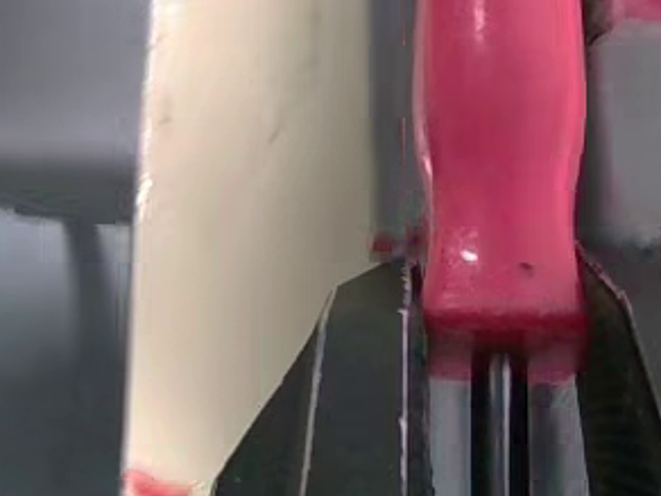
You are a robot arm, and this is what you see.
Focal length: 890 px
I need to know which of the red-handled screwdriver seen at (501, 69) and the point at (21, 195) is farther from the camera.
The point at (21, 195).
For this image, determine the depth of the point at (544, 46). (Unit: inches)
About 4.0in.
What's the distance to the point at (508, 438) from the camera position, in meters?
About 0.087m.
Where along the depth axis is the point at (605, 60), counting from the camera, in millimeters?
About 117mm.
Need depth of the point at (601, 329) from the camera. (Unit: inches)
About 3.2in.
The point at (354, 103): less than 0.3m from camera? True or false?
True.
